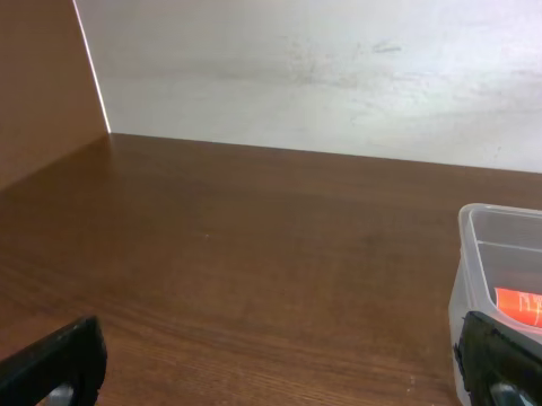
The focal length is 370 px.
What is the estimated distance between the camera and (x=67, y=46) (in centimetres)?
64.8

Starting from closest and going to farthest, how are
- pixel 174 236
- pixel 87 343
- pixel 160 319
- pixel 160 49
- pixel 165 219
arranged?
1. pixel 87 343
2. pixel 160 319
3. pixel 174 236
4. pixel 165 219
5. pixel 160 49

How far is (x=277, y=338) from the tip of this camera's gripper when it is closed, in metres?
0.22

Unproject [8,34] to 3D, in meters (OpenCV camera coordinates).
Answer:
(-0.387, -0.249, 0.553)

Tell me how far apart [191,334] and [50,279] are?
0.17m

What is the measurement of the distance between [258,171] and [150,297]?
11.11 inches

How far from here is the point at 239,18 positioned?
58.2 centimetres

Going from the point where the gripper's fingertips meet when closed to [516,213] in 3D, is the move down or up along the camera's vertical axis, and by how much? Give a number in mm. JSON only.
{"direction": "up", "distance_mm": 26}

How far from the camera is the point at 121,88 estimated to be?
0.71 meters

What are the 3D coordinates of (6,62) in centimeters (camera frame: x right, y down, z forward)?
(-39.0, -20.8, 55.3)

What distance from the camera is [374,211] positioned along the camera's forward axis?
1.530ft

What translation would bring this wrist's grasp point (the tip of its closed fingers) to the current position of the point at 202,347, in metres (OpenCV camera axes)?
(-0.058, 0.083, 0.203)

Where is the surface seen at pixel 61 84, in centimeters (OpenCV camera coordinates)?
(-36.2, -20.6, 64.6)

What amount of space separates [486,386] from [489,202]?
0.46 meters

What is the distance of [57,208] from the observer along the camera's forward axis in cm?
50.6

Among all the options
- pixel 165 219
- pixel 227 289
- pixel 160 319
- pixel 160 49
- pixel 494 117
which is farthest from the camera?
pixel 160 49

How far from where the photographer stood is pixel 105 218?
477 millimetres

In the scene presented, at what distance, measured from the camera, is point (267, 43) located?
586 mm

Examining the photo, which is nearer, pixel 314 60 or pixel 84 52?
pixel 314 60

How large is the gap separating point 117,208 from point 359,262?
325 mm

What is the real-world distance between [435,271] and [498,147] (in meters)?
0.31

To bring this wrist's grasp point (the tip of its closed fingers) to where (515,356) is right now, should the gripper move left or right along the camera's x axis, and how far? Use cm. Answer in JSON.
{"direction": "right", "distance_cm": 4.6}

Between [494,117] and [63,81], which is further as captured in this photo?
[63,81]

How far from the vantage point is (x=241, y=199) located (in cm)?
50.8

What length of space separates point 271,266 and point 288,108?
33.5 cm

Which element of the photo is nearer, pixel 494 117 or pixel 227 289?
pixel 227 289

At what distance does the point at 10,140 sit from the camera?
572 millimetres
